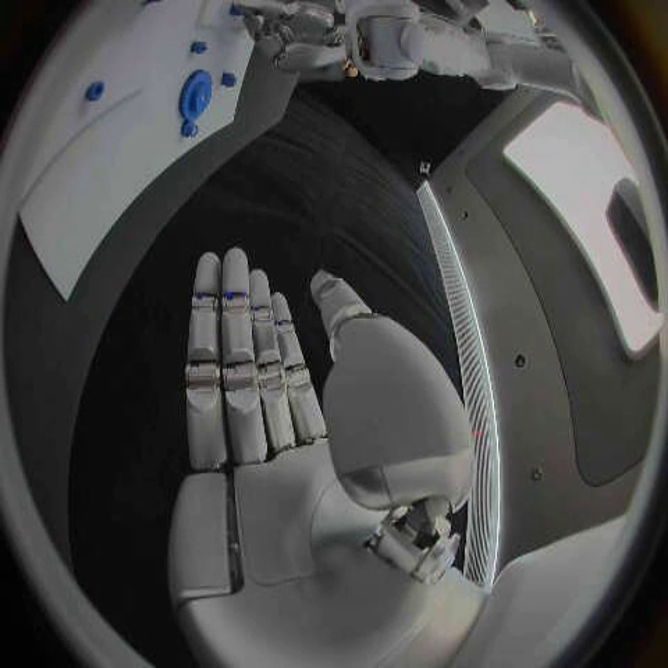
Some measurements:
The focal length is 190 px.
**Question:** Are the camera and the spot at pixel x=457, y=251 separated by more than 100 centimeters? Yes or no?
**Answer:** Yes.

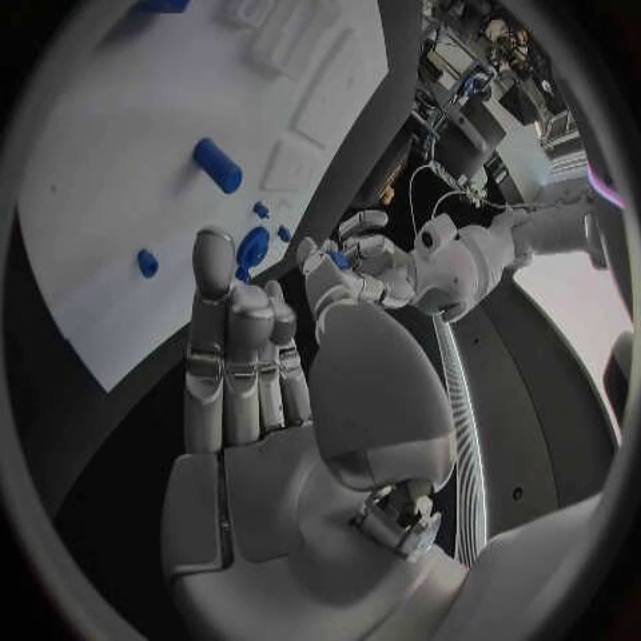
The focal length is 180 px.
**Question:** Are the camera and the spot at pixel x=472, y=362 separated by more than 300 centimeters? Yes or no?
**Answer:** No.

